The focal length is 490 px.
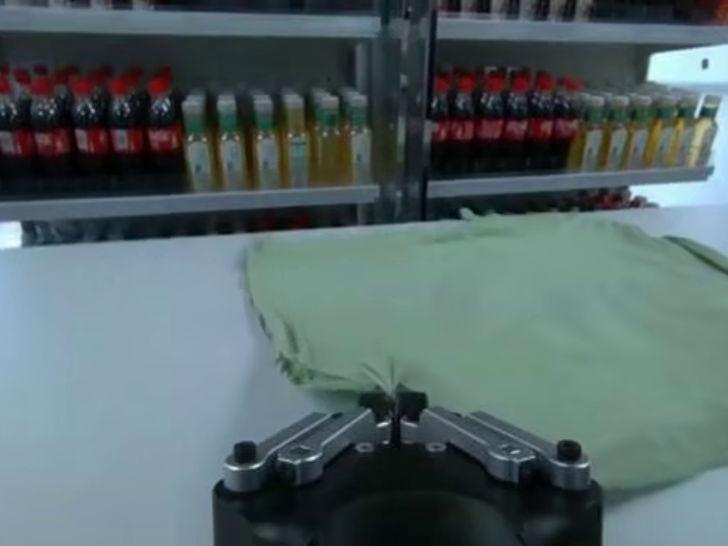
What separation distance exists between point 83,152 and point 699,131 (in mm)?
1509

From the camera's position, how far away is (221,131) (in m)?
1.048

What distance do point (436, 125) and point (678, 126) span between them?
2.242 ft

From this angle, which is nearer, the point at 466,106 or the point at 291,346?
the point at 291,346

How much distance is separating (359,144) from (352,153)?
2.6 cm

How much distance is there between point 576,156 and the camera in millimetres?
1251

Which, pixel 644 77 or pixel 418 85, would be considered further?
pixel 644 77

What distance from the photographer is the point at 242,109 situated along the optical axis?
3.618 feet

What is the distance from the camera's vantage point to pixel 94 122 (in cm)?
98.1

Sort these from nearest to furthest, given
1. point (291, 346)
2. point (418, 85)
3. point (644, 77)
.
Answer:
point (291, 346) → point (418, 85) → point (644, 77)

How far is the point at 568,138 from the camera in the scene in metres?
1.211

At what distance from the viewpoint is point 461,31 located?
39.96 inches

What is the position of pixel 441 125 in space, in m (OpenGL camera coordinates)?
(0.179, 0.341, -1.129)

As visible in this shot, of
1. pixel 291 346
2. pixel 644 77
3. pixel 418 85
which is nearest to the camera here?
pixel 291 346

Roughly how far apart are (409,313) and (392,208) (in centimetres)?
70.9

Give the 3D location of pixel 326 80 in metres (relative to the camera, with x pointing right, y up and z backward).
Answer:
(-0.096, 0.499, -1.269)

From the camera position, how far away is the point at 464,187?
116.8 cm

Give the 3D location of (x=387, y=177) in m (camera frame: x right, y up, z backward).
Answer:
(0.054, 0.216, -1.105)

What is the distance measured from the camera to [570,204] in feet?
4.744

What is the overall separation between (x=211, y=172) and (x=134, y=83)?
0.759 ft

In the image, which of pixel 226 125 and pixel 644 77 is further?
pixel 644 77

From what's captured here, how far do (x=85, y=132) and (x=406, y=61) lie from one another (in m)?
0.661

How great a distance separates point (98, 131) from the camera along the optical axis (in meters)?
0.990
